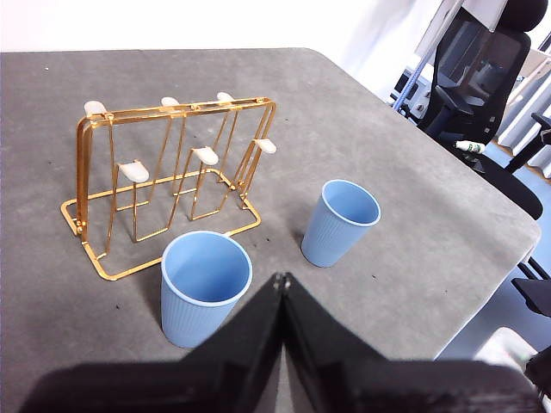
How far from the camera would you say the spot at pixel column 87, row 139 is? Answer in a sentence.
The distance between the lens and the spot at pixel column 87, row 139 is 35.6 cm.
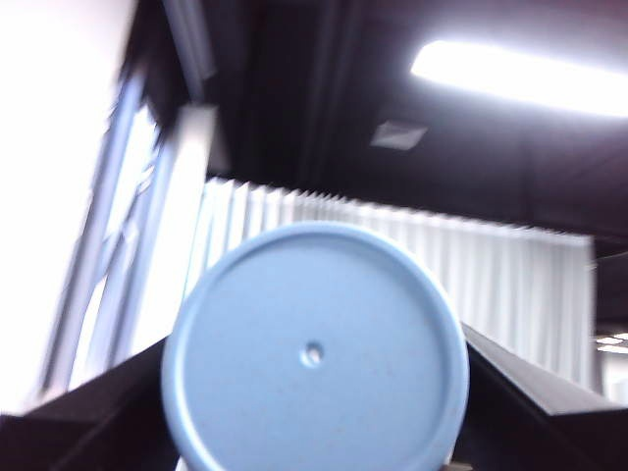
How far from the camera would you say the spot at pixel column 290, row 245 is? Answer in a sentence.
The distance between the lens and the spot at pixel column 290, row 245 is 9.4 cm.
